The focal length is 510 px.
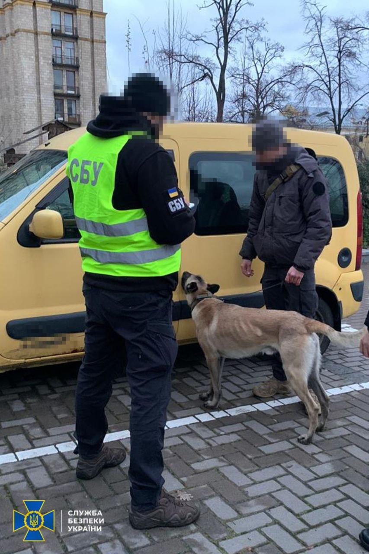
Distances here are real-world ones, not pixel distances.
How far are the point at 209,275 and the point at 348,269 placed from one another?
1.52 metres

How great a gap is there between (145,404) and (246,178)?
2690mm

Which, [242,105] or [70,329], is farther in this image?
[242,105]

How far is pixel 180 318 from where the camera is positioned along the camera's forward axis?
437 centimetres

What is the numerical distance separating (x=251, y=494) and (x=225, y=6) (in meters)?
14.8

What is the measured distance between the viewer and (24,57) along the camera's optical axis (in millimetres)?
43719

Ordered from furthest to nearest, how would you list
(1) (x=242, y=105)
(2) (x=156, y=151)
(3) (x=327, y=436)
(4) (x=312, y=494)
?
(1) (x=242, y=105)
(3) (x=327, y=436)
(4) (x=312, y=494)
(2) (x=156, y=151)

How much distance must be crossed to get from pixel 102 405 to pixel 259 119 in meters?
2.57

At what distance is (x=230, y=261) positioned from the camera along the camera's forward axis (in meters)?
4.53

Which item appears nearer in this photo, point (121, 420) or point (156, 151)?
point (156, 151)

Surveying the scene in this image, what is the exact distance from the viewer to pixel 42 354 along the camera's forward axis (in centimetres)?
386

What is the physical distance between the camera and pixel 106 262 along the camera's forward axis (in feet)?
8.23

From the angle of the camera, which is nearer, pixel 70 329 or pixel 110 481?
pixel 110 481

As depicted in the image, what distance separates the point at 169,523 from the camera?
258 cm

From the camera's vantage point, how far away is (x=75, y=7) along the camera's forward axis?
46625mm

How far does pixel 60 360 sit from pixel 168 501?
1702 mm

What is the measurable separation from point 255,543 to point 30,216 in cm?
256

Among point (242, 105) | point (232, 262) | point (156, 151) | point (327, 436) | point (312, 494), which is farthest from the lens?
point (242, 105)

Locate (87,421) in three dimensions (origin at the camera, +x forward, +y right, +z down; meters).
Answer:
(2.85, -0.54, 0.81)

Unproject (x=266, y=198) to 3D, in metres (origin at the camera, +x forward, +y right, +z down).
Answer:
(4.05, 0.65, -0.62)

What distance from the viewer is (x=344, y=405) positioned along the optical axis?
4.16 m

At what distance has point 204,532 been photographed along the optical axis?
2588 millimetres

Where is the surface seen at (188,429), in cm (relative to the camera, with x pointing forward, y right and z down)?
(369, 3, 110)
